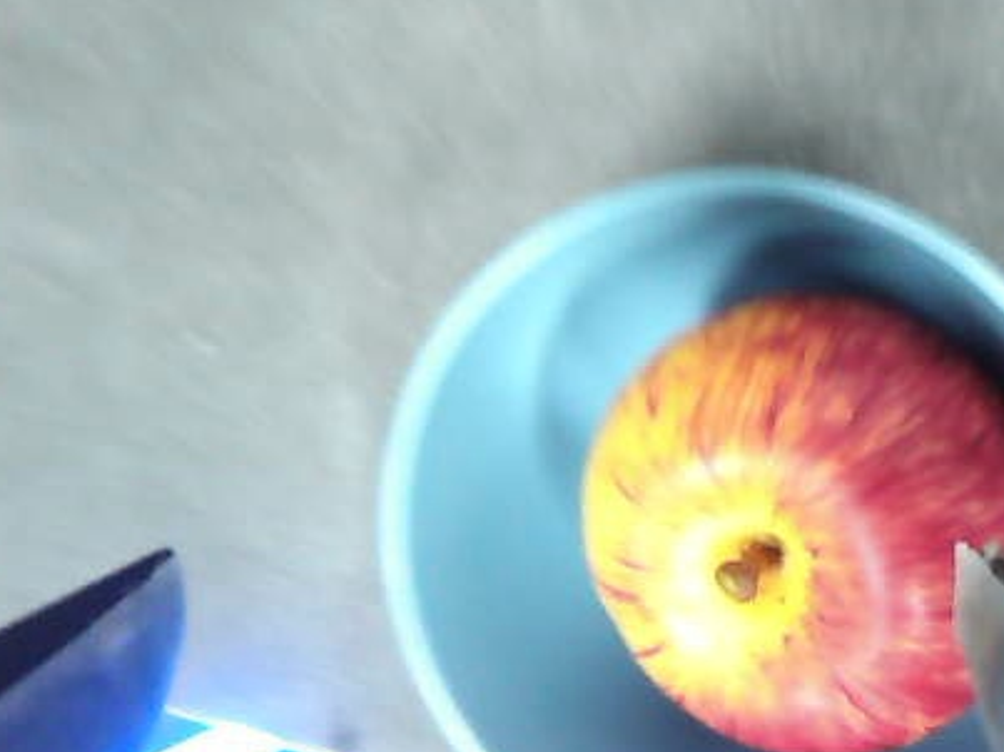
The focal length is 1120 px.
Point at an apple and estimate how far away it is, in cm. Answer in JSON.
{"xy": [795, 466], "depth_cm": 16.4}
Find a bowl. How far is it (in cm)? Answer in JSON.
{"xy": [529, 678], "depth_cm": 21.5}
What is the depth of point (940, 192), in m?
0.224
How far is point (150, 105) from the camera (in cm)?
27.3
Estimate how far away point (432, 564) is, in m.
0.207
